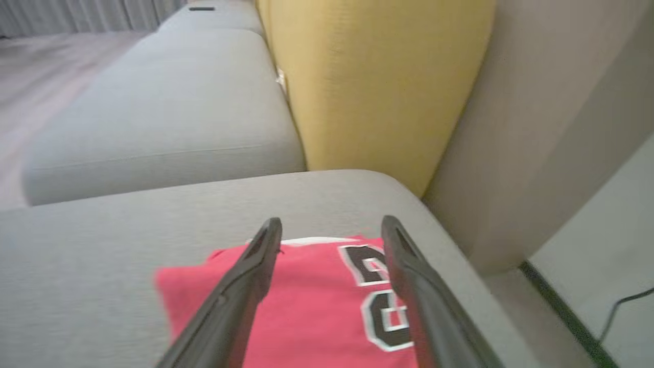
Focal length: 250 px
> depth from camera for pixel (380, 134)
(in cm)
47.8
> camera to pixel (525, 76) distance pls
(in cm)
38.5
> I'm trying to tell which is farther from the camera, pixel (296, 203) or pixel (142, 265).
pixel (296, 203)
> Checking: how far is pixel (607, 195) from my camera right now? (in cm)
47.7
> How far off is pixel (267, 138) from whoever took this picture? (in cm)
53.8
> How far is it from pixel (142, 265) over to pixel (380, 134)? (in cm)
41.6
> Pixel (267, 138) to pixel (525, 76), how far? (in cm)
47.2
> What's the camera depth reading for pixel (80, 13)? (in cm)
250.9
